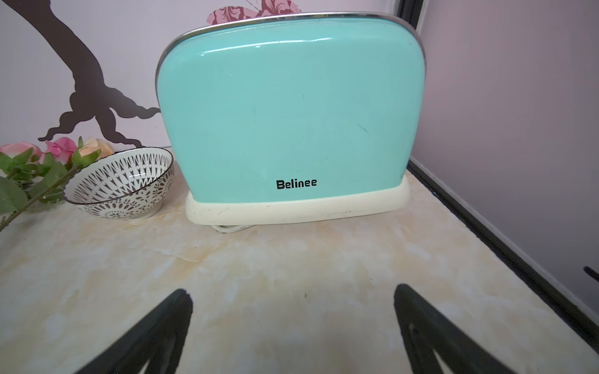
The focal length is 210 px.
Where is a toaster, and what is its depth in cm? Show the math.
Location: (289, 113)
Edges: (167, 134), (421, 102)
Span in pixels = sqrt((421 - 167)^2 + (134 - 102)^2) = 256 px
Actual span ≈ 24.0 cm
Depth = focal length * actual span / span in pixels = 210 * 24.0 / 256 = 19.7 cm
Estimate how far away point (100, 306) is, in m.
0.197
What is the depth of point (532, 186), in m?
0.248
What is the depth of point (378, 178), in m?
0.232
